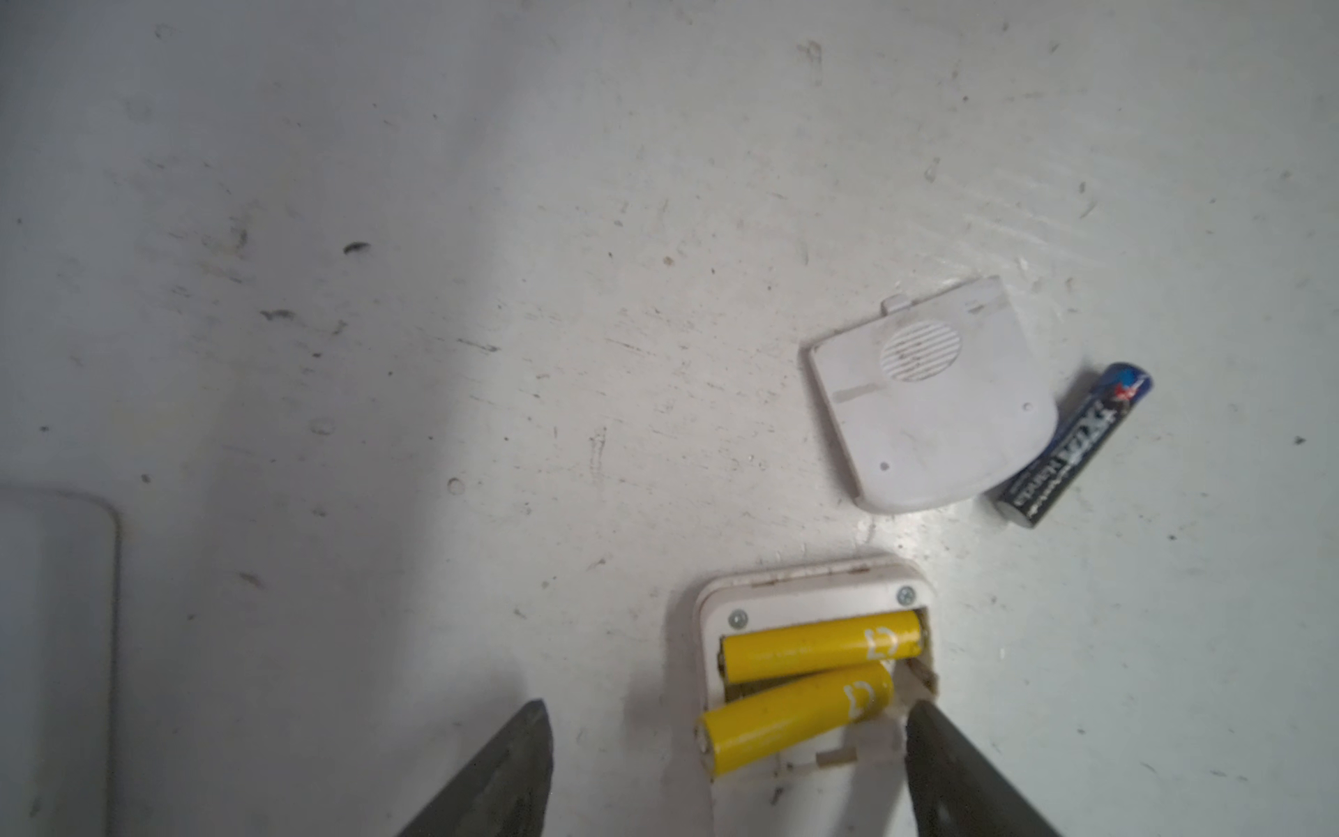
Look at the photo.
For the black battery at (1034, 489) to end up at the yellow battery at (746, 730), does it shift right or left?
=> left
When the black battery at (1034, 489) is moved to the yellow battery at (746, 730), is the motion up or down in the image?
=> down
